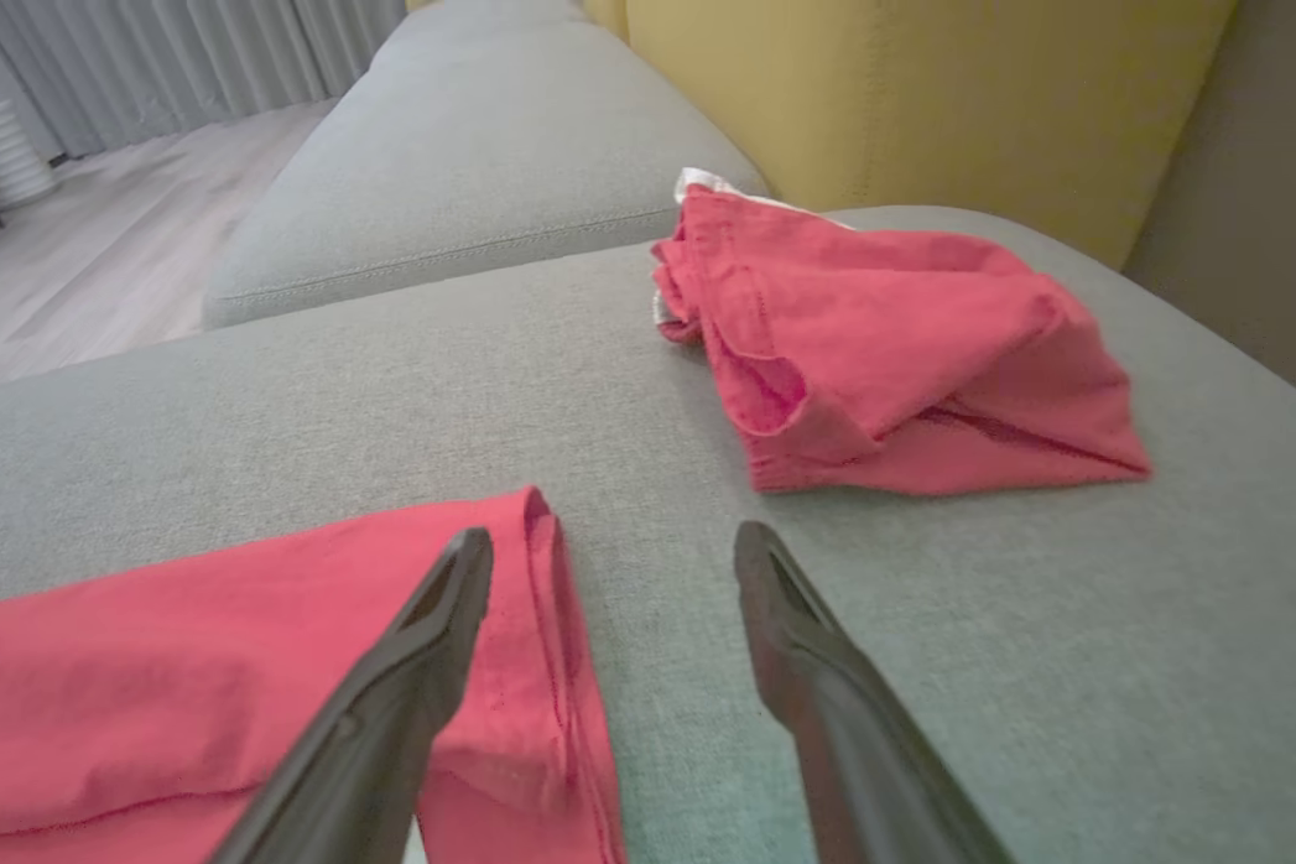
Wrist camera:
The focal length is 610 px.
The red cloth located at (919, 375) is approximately 153 millimeters in width.
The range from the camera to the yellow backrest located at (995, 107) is 434 millimeters.
